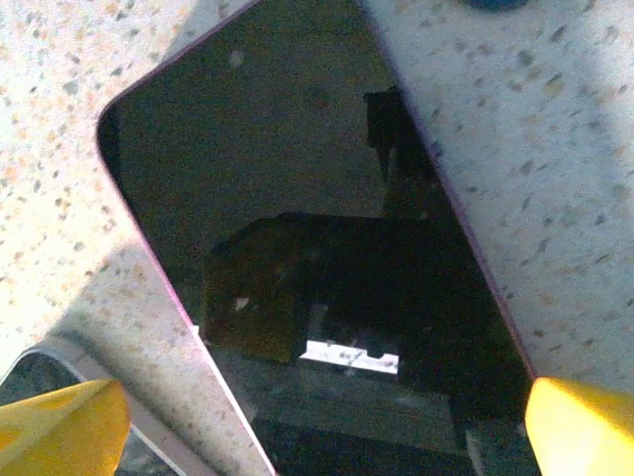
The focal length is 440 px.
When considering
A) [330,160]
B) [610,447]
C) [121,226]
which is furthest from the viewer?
[121,226]

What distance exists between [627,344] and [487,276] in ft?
0.115

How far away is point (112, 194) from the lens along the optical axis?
11.8 cm

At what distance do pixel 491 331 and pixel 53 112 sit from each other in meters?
0.124

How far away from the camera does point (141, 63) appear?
0.354 feet

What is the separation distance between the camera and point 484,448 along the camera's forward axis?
0.104 metres

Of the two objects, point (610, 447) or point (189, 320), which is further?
point (189, 320)

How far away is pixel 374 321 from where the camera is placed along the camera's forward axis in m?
0.102

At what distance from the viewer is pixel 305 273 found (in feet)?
0.339

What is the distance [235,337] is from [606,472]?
8.1 cm

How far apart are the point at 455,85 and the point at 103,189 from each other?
0.093 m

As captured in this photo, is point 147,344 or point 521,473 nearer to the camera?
point 521,473

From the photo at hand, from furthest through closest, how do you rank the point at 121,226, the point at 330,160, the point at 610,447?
the point at 121,226 → the point at 330,160 → the point at 610,447

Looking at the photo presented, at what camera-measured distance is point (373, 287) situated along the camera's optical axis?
0.328 ft

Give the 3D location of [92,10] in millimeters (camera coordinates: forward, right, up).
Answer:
(108, -56, 57)

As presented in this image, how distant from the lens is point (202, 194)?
0.343 ft

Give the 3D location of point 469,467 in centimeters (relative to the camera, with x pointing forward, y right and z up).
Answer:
(10.6, 3.8, -5.7)

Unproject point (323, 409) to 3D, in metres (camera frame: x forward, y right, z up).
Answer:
(0.111, 0.002, -0.044)

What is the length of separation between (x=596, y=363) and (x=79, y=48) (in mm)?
147

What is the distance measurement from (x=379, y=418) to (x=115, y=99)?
0.333 ft

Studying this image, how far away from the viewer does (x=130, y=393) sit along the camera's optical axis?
0.428ft

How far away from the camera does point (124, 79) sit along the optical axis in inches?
4.32
